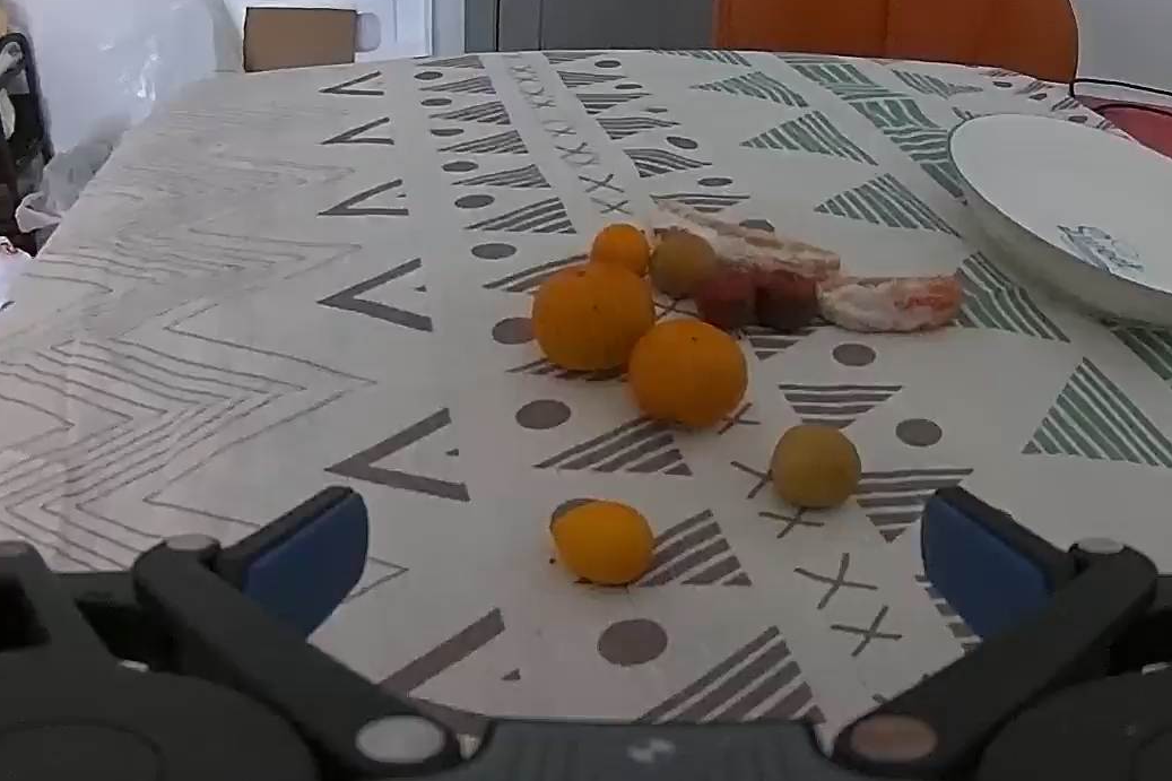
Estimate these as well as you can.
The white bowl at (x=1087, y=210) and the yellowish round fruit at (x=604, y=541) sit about 37 centimetres from each other.
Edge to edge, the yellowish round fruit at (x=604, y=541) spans 3 centimetres.
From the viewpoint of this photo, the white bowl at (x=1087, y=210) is 44 centimetres away.
